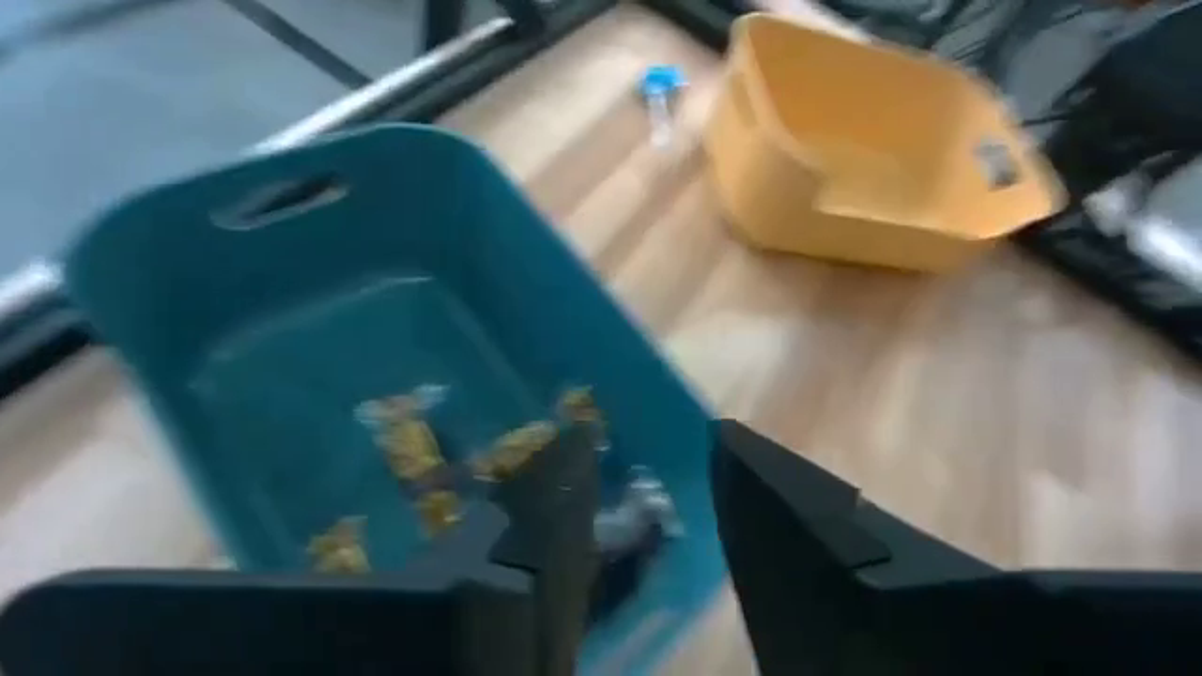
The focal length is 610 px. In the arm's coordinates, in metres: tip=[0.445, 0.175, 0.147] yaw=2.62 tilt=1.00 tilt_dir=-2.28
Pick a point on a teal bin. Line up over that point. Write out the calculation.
Teal bin: pixel (344, 273)
Where the gripper would land: (523, 619)
Error right in the image ≈ -0.095 m
Error up in the image ≈ 0.135 m
Image right, in the arm's axes = (cos(yaw), sin(yaw)) = (cos(2.62), sin(2.62)) = (-0.867, 0.498)
Image up, in the arm's axes = (-sin(yaw), cos(yaw)) = (-0.498, -0.867)
Move = error right × image right + error up × image up = -0.095 × (-0.867, 0.498) + 0.135 × (-0.498, -0.867) = (0.015, -0.164) m
Target = tip + move = (0.445, 0.175) + (0.015, -0.164) = (0.460, 0.011) m
Length of the move = √(0.015² + (-0.164)²) = 0.165 m
Lined up before the move (within 0.02 m)? 0.165 ≥ 0.02, so no
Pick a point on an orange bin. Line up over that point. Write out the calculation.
Orange bin: pixel (883, 169)
Where the gripper would land: (523, 619)
Error right in the image ≈ 0.253 m
Error up in the image ≈ 0.337 m
Image right, in the arm's axes = (cos(yaw), sin(yaw)) = (cos(2.62), sin(2.62)) = (-0.867, 0.498)
Image up, in the arm's axes = (-sin(yaw), cos(yaw)) = (-0.498, -0.867)
Move = error right × image right + error up × image up = 0.253 × (-0.867, 0.498) + 0.337 × (-0.498, -0.867) = (-0.387, -0.166) m
Target = tip + move = (0.445, 0.175) + (-0.387, -0.166) = (0.058, 0.009) m
Length of the move = √((-0.387)² + (-0.166)²) = 0.421 m
Lined up before the move (within 0.02 m)? 0.421 ≥ 0.02, so no
